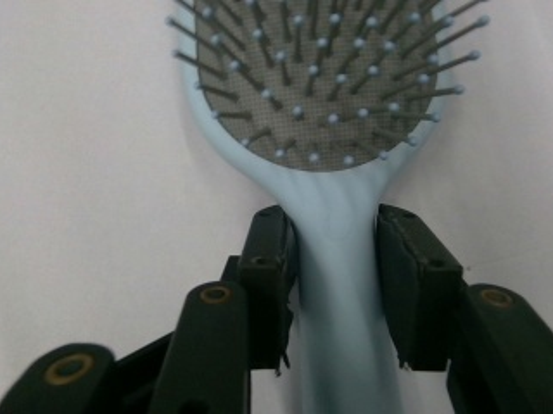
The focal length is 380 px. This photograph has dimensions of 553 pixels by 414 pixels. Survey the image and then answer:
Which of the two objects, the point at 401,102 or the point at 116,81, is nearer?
the point at 401,102

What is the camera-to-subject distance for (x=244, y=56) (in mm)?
84

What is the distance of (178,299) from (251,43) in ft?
0.243

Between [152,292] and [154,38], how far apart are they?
3.04 inches

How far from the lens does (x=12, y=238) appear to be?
11.5 centimetres

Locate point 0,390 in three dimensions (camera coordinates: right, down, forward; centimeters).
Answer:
(-8.0, 5.4, 11.2)

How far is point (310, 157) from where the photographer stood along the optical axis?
0.086 meters

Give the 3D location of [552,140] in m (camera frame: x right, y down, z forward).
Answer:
(0.086, -0.021, 0.113)

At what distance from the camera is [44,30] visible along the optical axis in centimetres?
11.7

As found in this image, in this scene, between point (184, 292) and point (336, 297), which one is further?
point (184, 292)

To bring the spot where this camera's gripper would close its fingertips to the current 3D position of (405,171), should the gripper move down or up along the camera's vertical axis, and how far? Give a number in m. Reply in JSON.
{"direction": "up", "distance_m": 0.019}

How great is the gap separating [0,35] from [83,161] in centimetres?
4.6

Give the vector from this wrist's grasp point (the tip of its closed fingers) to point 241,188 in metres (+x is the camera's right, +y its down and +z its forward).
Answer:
(-0.025, -0.014, 0.002)

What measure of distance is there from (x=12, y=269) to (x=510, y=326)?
12.9 cm

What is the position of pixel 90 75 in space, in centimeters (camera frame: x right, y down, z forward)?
(-5.6, -4.0, 11.6)

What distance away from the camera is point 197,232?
0.373 ft

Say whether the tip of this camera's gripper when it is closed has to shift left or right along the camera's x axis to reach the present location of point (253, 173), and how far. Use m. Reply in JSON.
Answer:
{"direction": "left", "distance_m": 0.020}

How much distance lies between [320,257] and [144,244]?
0.057 metres

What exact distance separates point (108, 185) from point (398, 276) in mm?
87

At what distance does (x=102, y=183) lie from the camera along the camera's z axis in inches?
4.52

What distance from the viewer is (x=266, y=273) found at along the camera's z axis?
0.071 m

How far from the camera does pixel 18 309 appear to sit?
0.114 metres

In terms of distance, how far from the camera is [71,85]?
0.116 meters

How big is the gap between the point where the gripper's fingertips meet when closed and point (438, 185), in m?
0.039
